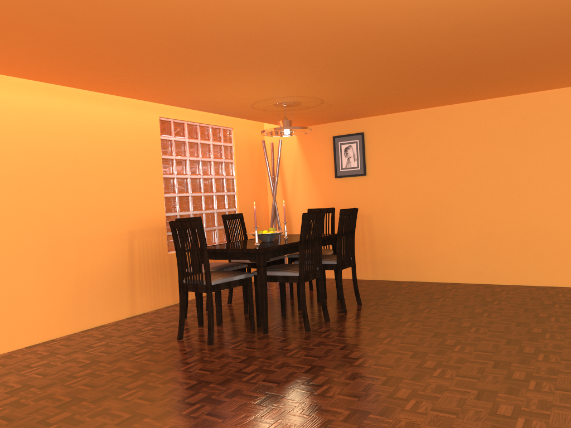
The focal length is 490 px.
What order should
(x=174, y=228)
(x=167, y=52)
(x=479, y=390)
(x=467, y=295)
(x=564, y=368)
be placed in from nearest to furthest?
(x=479, y=390)
(x=564, y=368)
(x=167, y=52)
(x=174, y=228)
(x=467, y=295)

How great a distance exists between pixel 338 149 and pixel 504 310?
2469mm

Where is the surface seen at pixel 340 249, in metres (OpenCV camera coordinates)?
(0.43, 0.28, 3.84)

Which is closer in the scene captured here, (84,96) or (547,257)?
(84,96)

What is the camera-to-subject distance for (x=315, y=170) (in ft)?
18.2

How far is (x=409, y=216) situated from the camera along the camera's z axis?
500 centimetres

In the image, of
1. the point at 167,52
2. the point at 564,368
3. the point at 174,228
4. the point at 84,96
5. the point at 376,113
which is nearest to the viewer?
the point at 564,368

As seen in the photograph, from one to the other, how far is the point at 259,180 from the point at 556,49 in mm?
3422

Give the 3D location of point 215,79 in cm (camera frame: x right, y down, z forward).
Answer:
(-46, -89, 326)

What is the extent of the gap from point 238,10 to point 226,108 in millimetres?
2177

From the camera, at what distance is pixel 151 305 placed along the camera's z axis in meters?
4.31

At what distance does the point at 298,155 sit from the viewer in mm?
5650

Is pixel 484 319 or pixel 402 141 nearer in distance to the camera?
pixel 484 319

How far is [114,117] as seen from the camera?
13.3 feet

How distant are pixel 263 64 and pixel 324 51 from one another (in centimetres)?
40

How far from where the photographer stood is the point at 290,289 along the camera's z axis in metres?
4.50

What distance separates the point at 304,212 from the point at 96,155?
248 cm

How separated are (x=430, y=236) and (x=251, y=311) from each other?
2264 millimetres

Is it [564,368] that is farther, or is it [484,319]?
[484,319]

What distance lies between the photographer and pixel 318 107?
448 cm

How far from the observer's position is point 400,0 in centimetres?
212

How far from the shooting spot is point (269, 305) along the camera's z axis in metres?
4.27

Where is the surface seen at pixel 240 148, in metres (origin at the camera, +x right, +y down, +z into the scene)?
(-0.50, -0.72, 5.47)
